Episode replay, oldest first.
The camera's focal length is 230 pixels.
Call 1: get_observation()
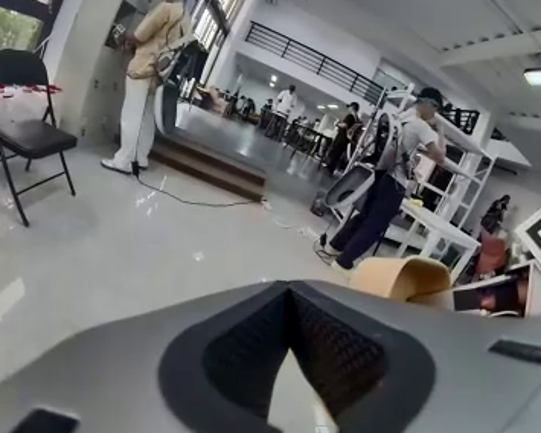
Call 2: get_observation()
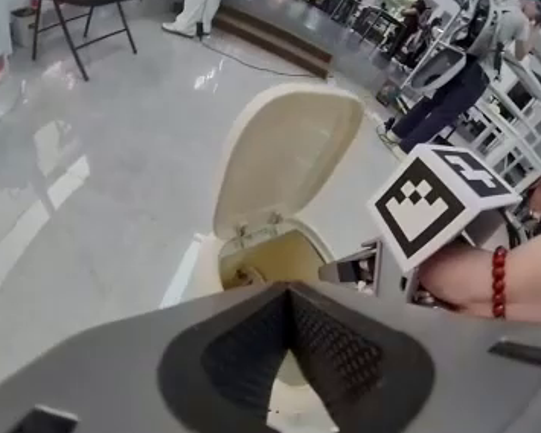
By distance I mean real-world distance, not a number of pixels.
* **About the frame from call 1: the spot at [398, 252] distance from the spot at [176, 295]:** 2.2 m
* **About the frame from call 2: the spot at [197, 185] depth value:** 0.8 m
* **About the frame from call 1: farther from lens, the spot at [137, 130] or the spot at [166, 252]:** the spot at [137, 130]
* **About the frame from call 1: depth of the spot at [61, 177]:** 1.3 m
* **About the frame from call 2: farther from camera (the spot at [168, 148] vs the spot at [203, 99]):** the spot at [203, 99]
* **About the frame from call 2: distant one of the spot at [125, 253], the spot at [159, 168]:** the spot at [159, 168]
